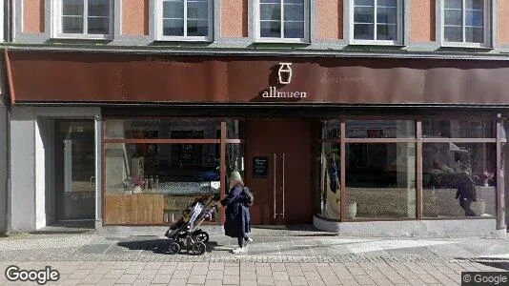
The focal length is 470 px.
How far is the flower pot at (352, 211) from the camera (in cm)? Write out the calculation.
Edge pixels: (351, 202), (351, 219)
Actual size ≈ 39.2 cm
Size in pixels = 219 - 202 = 17 px
Depth = focal length * actual size / size in pixels = 470 * 39.2 / 17 = 1083.8 cm
